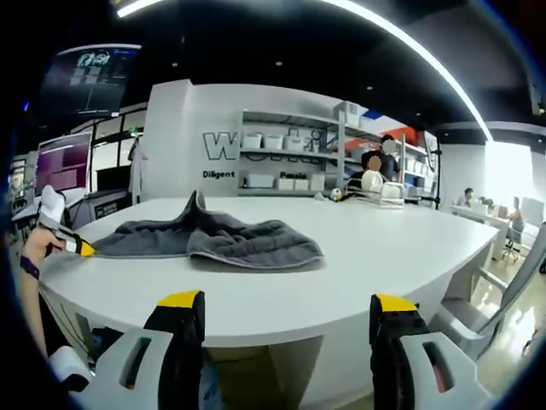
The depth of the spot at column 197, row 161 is 2.66 m.
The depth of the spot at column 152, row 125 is 2.13 m.
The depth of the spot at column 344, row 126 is 2.50 m.
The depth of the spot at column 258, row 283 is 0.27 m.
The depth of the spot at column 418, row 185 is 3.87 m.
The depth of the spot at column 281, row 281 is 0.28 m.
